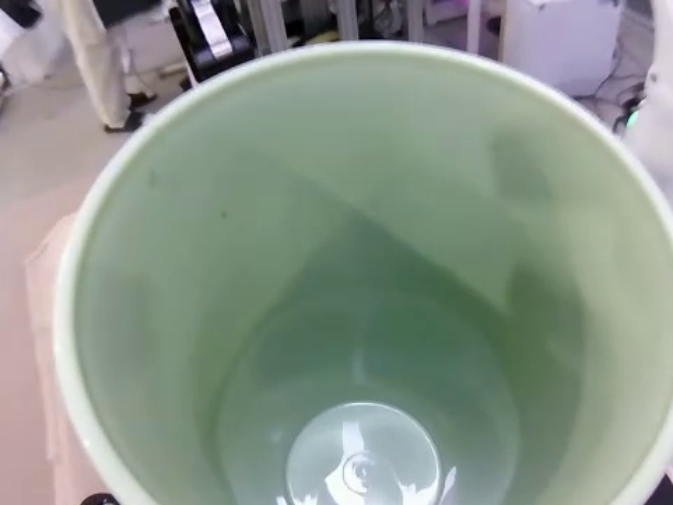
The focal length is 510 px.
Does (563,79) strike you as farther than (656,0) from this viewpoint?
Yes

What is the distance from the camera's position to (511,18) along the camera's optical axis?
1.86 meters

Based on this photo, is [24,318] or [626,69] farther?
[626,69]

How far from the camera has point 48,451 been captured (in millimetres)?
283

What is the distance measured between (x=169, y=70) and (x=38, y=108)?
0.91 m

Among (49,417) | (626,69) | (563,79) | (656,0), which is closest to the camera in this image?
(49,417)

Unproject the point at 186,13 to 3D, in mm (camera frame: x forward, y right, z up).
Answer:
(235, -78, 123)

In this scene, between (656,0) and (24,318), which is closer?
(24,318)

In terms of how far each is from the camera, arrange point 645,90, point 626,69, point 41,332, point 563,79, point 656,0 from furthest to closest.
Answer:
point 626,69, point 563,79, point 645,90, point 656,0, point 41,332

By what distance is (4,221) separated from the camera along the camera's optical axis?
0.45 metres

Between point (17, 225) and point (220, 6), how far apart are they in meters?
0.35

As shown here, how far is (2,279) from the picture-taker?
0.40 metres

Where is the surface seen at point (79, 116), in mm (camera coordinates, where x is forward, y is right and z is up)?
(2455, -1401, 734)

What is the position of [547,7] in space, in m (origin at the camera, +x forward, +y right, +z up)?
(1.667, 0.802, 0.934)

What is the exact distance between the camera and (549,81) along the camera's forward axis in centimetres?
194.1

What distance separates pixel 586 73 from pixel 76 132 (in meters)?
2.48

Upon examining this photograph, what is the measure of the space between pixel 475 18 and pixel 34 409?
2234mm

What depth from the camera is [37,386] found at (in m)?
0.32

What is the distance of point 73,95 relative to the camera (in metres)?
2.66

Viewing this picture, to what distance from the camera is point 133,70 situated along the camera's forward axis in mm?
2643

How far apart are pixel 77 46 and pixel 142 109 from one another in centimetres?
53.0

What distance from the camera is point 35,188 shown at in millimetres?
2079

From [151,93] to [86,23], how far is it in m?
0.69
